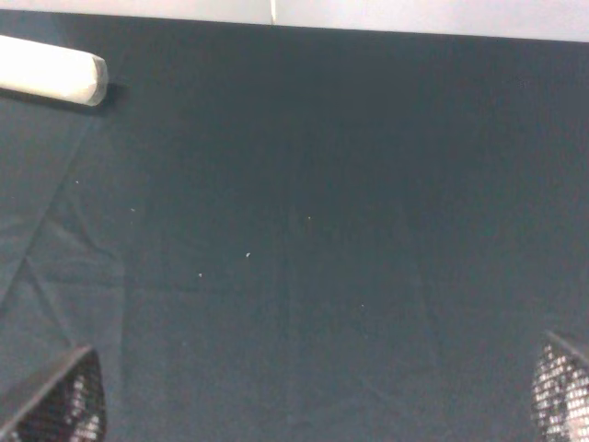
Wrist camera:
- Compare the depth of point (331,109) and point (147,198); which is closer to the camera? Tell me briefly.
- Point (147,198), by the look of it.
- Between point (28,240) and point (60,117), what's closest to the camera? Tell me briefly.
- Looks like point (28,240).
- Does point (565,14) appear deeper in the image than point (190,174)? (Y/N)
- Y
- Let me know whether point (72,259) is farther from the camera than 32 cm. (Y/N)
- Y
